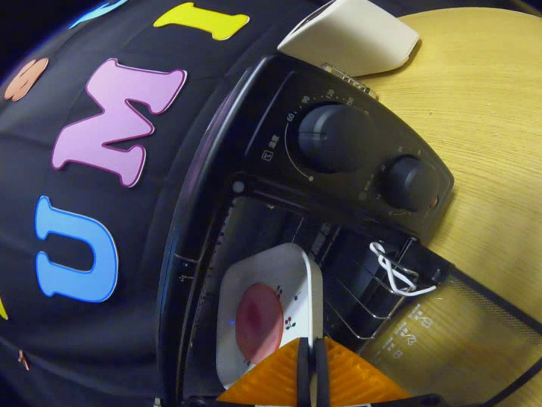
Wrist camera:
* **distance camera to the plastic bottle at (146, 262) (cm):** Not in this picture.
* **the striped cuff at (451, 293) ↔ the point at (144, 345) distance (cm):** Not in this picture.
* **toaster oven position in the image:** (309, 207)
